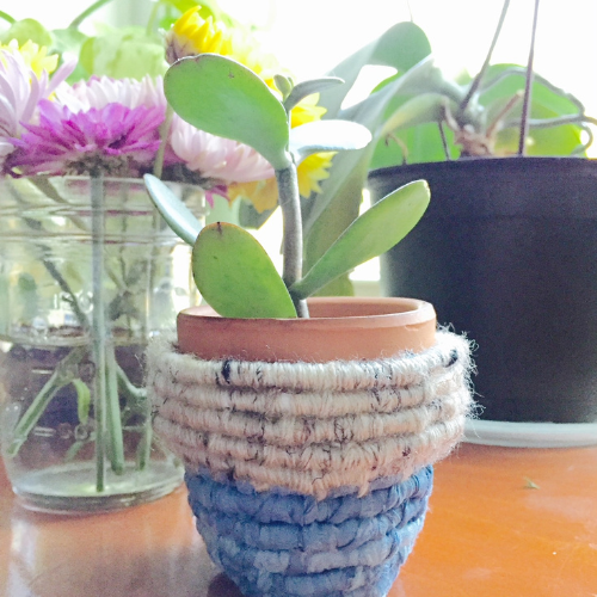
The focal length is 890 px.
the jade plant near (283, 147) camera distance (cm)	24
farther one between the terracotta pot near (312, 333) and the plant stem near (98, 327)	plant stem
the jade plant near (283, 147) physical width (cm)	7
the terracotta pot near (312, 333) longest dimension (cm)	7
